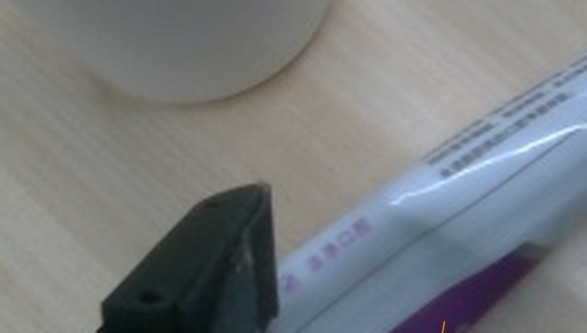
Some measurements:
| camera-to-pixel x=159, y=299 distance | 0.070 m |
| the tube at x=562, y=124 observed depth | 0.126 m |
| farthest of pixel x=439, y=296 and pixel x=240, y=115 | pixel x=240, y=115 |
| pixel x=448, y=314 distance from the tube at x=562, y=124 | 0.047 m |
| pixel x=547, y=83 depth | 0.137 m |
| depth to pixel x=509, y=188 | 0.126 m |
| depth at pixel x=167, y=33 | 0.134 m |
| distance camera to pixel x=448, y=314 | 0.130 m |
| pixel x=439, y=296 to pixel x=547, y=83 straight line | 0.054 m |
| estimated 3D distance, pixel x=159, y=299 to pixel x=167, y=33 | 0.077 m |
